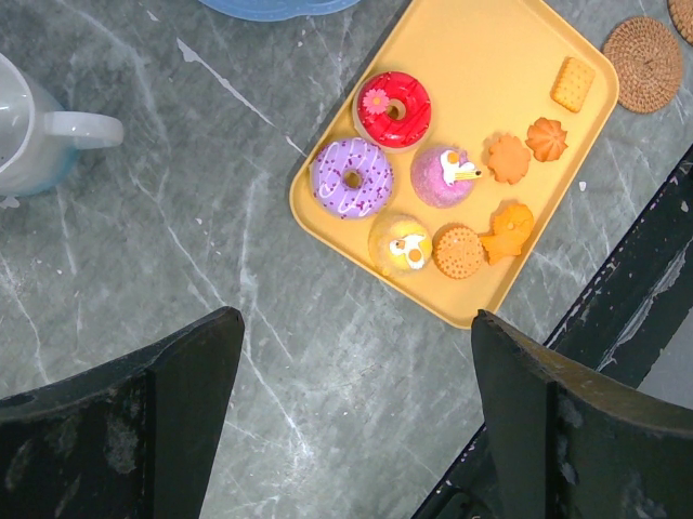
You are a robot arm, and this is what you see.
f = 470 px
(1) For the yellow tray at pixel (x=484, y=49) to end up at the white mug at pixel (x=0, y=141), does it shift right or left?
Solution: left
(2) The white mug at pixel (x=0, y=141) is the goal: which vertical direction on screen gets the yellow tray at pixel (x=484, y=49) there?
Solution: down
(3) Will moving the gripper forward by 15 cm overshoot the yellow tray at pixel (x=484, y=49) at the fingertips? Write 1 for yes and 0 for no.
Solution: 0
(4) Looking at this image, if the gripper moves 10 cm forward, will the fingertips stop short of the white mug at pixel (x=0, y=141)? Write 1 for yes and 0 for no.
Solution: 1
